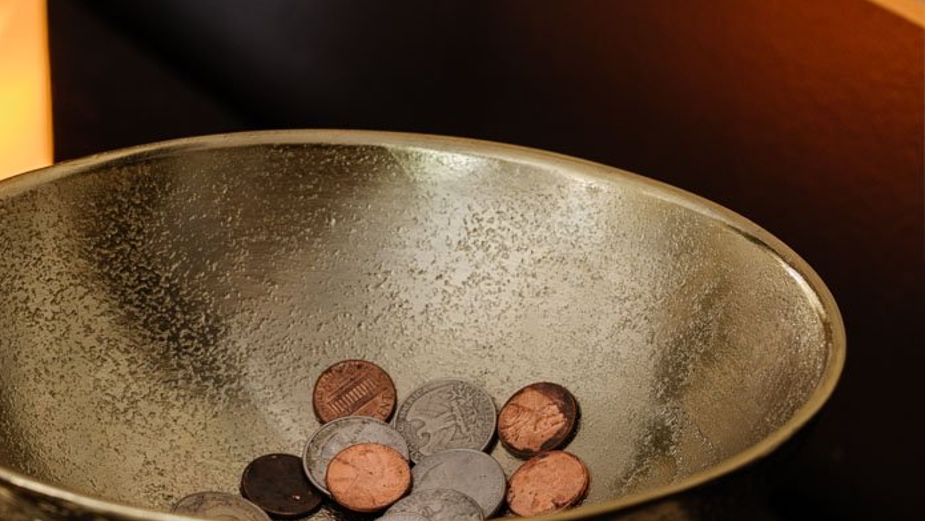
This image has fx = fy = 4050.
Tell me which of the pile of coins and the spot at column 450, row 57 sits nearer to the lens.
The pile of coins.
The spot at column 329, row 460 closer than the spot at column 855, row 467? Write 1 for yes and 0 for no.
1
How far does the spot at column 329, row 460 sit from the pile of coins located at column 413, row 457?
20 mm.
